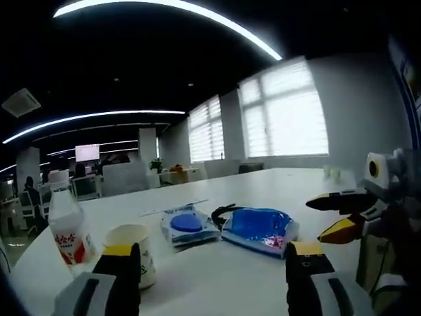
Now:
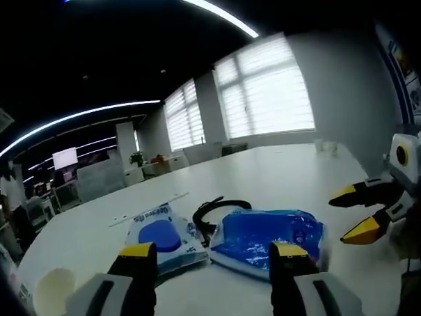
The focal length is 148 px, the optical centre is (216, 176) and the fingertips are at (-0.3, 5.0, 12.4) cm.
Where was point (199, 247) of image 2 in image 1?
[215, 229]
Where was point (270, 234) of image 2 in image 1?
[260, 223]
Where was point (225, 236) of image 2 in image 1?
[233, 224]
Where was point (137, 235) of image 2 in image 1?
[169, 221]
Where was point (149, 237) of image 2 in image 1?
[179, 223]
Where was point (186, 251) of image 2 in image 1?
[207, 230]
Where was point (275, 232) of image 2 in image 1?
[264, 221]
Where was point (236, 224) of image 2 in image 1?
[241, 216]
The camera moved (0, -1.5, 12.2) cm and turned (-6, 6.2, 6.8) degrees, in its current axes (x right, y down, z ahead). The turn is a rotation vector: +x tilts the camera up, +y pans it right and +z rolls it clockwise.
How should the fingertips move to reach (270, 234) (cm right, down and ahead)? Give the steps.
Match in image 1: (260, 223)
Lens distortion: large, but it has little effect on this depth
Without the rotation = (260, 223) rotated by (6, -6.2, -6.8) degrees = (246, 201)
Parallax in y = 201 − 234 = -33 px
Pixels from centre = 201 − 176 = 25 px
Depth = (focal length × move down − pixels from centre × move ahead) / parallax = (148 × (-1.5) − 25 × 12.2) / (-33) = (-222 − 305) / (-33) = -527 / (-33) = 16.0 cm
Right of the camera ≈ 6.5 cm
Down from the camera ≈ 7.1 cm
Offset = (right, down, depth) − fingertips = (6.5, 7.1, 16.0) − (-0.3, 5.0, 12.4) = (6.8, 2.1, 3.6) cm
Is that point where the fingertips would close? no
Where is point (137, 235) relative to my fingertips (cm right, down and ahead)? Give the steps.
Match in image 1: (169, 221)
Lens distortion: too large to triangulate
Depth ≈ 23.2 cm
Right of the camera ≈ -14.9 cm
Down from the camera ≈ 11.1 cm
Offset = (right, down, depth) − fingertips = (-14.9, 11.1, 23.2) − (-0.3, 5.0, 12.4) = (-14.6, 6.1, 10.8) cm
Is that point where the fingertips would close? no
